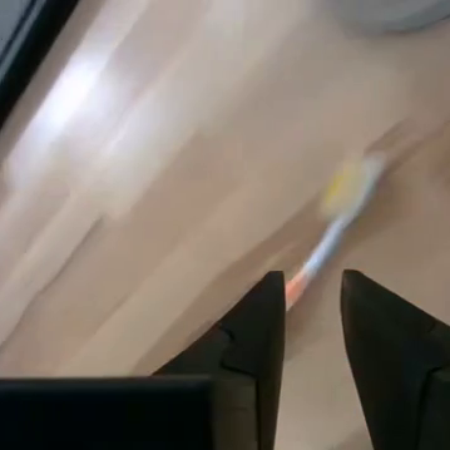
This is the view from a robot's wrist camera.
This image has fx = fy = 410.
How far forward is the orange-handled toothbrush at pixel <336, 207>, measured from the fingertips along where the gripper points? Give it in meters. 0.078
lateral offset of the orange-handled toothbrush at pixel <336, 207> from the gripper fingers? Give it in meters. 0.014 to the right
